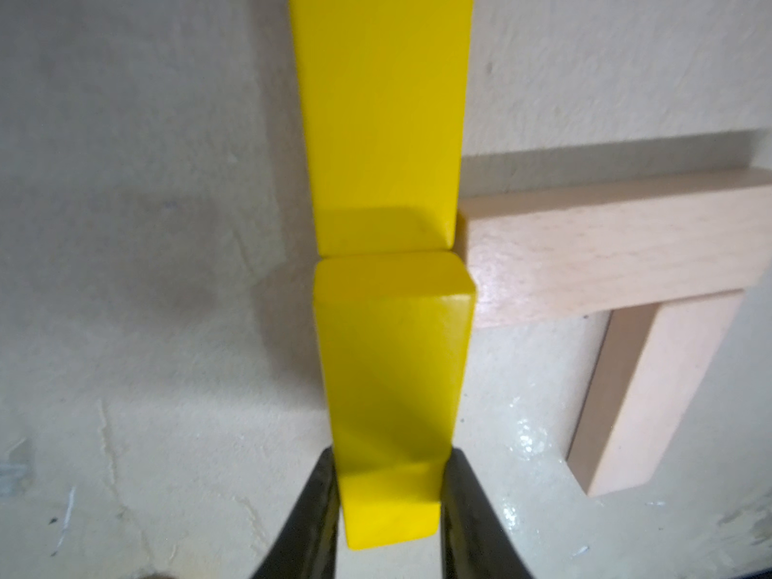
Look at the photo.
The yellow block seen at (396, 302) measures 3 cm across.
